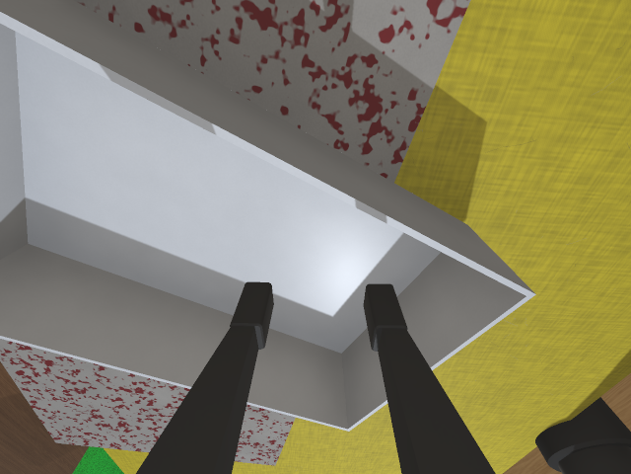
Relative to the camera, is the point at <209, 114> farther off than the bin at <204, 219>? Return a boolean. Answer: false
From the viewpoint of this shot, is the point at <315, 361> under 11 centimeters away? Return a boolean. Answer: false
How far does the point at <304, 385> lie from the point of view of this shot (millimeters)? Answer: 177 millimeters
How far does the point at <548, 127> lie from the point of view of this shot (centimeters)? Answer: 12.7 centimeters
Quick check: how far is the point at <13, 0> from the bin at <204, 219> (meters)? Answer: 0.098 meters
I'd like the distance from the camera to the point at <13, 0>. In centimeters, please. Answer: 7.0 centimeters
